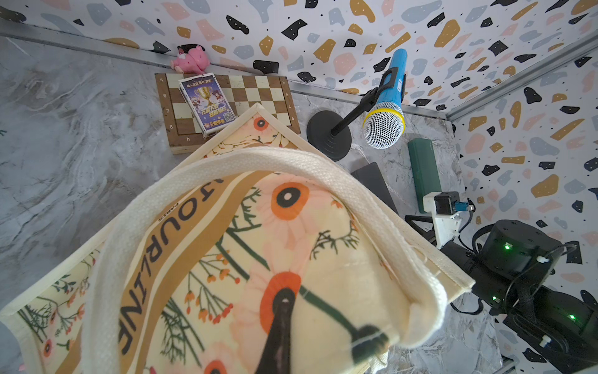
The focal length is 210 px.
How far back from the lens is the chessboard at <229, 95>? (in inches)
Answer: 14.9 inches
Which of the point at <443, 337> and the point at <90, 44> is at the greater distance from the camera?
Answer: The point at <443, 337>
Estimate the real-world distance between the chessboard at <229, 95> and the card box at <207, 103>. (in inches)
Answer: 2.0 inches
Which one is closer up, the point at <458, 118> or the card box at <207, 103>?
Answer: The card box at <207, 103>
What is the distance between the camera and the point at <179, 160>? (in inches)
Answer: 14.0 inches
Can you tell how far the point at <119, 70> is from the camera? (in inches)
Answer: 13.6 inches
